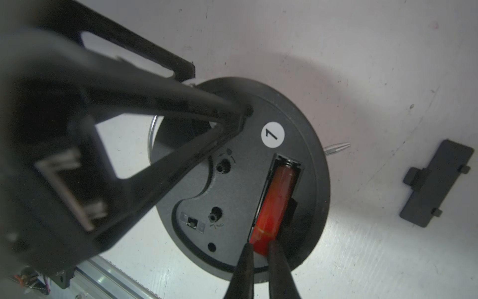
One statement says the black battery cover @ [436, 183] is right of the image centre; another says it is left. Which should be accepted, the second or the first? The first
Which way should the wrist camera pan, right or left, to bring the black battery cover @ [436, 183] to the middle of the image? Right
